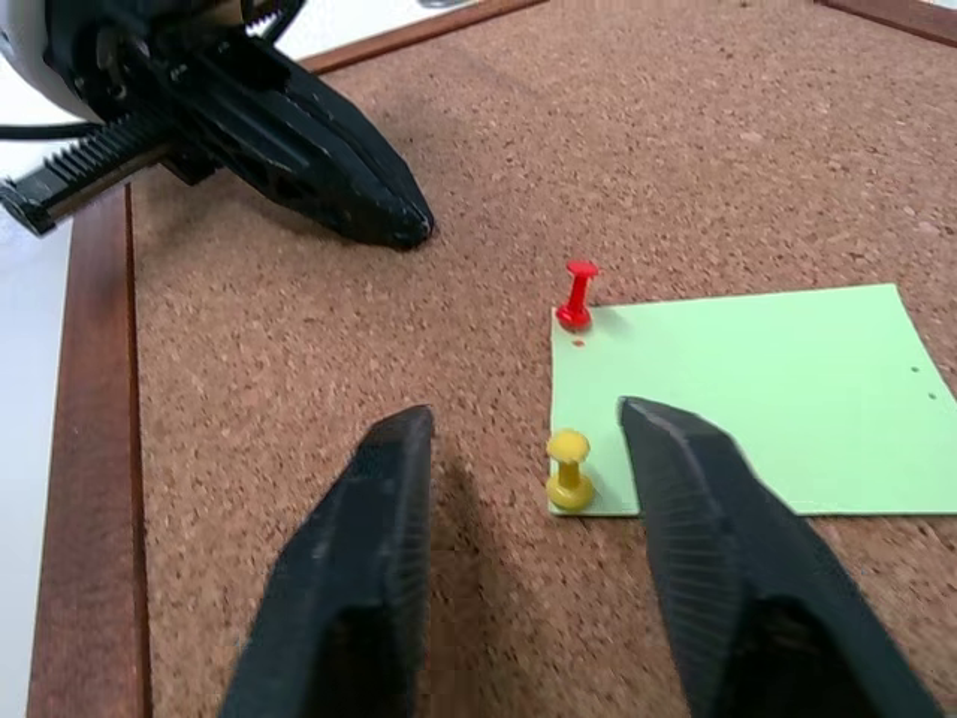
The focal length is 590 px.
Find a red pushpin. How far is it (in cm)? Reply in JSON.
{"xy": [576, 293], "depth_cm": 12.3}
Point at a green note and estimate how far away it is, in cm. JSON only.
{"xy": [742, 403], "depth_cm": 11.0}
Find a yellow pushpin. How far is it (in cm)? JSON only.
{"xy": [567, 468], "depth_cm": 9.5}
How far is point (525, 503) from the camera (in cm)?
10.3
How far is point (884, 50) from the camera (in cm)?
18.8
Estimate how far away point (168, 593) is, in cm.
10.2
